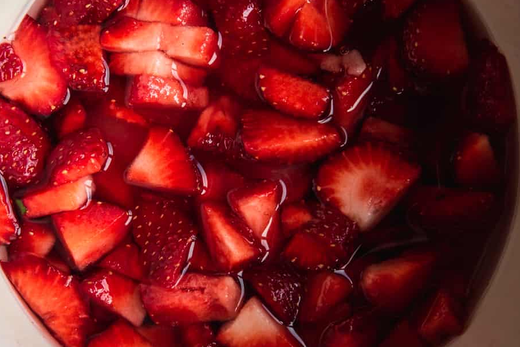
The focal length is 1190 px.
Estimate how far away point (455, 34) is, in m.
0.345
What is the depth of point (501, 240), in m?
0.344
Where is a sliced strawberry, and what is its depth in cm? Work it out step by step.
Position in the image: (366, 182)
Opposite edges: (315, 189), (419, 173)
Span in pixels = sqrt((419 - 315)^2 + (189 - 173)^2) = 105 px
Actual span ≈ 3.1 cm
Distance from the camera = focal length * actual span / span in pixels = 1190 * 3.1 / 105 = 35.1 cm
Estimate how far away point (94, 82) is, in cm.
35.9
